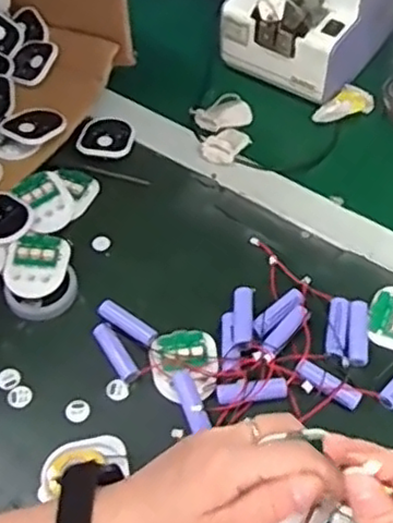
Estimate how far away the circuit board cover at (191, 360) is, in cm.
52.4
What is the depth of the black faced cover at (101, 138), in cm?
66.5
